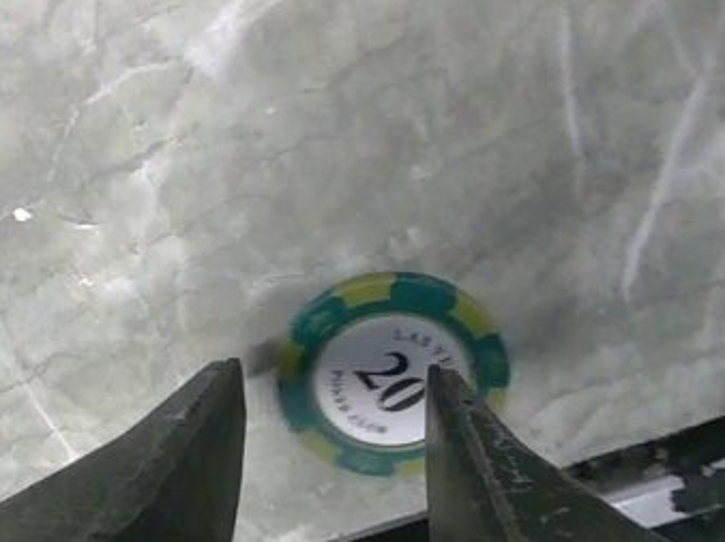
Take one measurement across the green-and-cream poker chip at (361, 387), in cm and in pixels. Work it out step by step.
Real span ≈ 4.0 cm
Edges: (301, 437), (473, 298)
Span in pixels = √((473 − 301)² + (437 − 298)²) = 221 px
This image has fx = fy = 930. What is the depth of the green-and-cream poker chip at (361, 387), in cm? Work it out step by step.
Depth = focal length × real span / span in pixels = 930 × 4.0 / 221 = 16.8 cm
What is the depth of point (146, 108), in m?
0.14
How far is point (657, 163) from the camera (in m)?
0.14
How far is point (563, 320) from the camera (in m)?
0.16
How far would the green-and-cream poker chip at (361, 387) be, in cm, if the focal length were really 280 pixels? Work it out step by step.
Depth = focal length × real span / span in pixels = 280 × 4.0 / 221 = 5.1 cm
